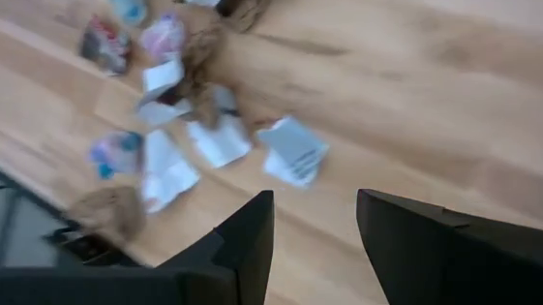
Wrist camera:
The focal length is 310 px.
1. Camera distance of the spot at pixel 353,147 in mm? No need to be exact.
290
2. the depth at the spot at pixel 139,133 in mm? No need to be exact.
380
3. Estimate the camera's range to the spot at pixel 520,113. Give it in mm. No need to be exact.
240
